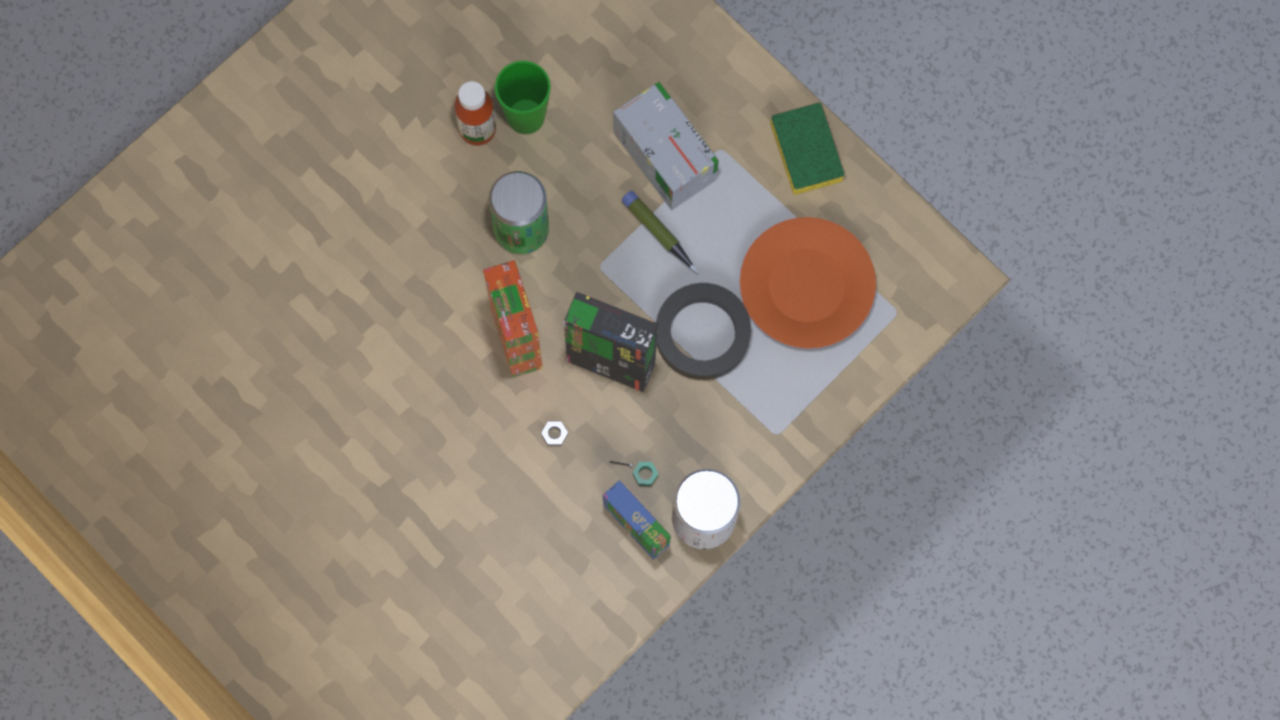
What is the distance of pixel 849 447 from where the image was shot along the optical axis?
3.44 meters

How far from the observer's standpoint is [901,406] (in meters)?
3.46

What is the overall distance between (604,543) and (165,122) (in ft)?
2.42

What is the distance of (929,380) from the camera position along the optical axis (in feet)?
11.38

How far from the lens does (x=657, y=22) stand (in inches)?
110.45

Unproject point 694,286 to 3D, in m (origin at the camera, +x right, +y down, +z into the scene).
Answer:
(0.064, -0.086, 2.698)

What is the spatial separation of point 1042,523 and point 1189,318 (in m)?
0.40

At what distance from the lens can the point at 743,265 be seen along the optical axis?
2713 mm

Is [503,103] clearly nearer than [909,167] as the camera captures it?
Yes

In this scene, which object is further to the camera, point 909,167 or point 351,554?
point 909,167

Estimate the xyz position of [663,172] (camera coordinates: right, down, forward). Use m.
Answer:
(0.027, -0.218, 2.678)

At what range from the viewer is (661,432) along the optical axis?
2.68 m

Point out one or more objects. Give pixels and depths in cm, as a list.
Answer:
- box [665, 145]: 268.6 cm

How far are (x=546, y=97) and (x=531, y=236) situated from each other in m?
0.16

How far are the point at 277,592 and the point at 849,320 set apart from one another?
734mm

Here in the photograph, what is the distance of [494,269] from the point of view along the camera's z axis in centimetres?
254.7

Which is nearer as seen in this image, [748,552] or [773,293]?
[773,293]

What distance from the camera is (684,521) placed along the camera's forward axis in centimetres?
254.8
